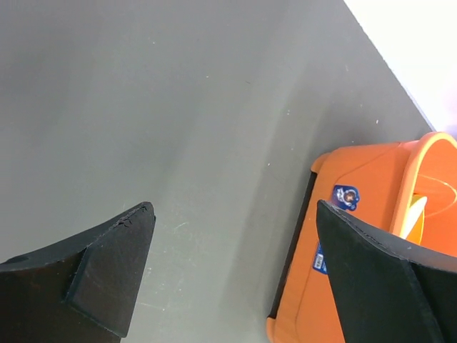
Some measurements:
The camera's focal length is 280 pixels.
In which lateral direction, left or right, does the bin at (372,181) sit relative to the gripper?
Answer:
right
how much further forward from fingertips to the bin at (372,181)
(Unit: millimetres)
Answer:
~132 mm
